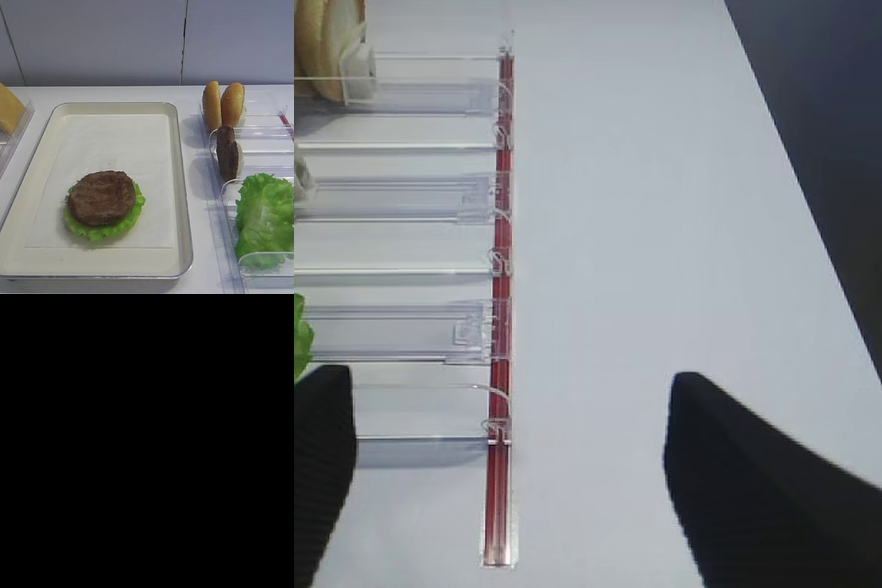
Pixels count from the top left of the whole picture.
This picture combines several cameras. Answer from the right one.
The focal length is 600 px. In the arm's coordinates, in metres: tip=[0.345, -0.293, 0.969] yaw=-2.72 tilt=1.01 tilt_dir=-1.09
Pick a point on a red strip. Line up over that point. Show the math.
Red strip: pixel (501, 369)
Spot straight below the gripper: (549, 567)
Offset right in the picture ~ -0.023 m
Offset up in the picture ~ 0.097 m
Picture right, in the arm's axes = (cos(yaw), sin(yaw)) = (cos(-2.72), sin(-2.72)) = (-0.912, -0.409)
Picture up, in the arm's axes = (-sin(yaw), cos(yaw)) = (0.409, -0.912)
Move = offset right * picture right + offset up * picture up = -0.023 * (-0.912, -0.409) + 0.097 * (0.409, -0.912) = (0.061, -0.079) m
Goal = tip + move = (0.345, -0.293) + (0.061, -0.079) = (0.406, -0.372) m
Distance to move = sqrt(0.061**2 + (-0.079)**2) = 0.100 m
Lined up to begin with (within 0.02 m)? 0.100 >= 0.02, so no
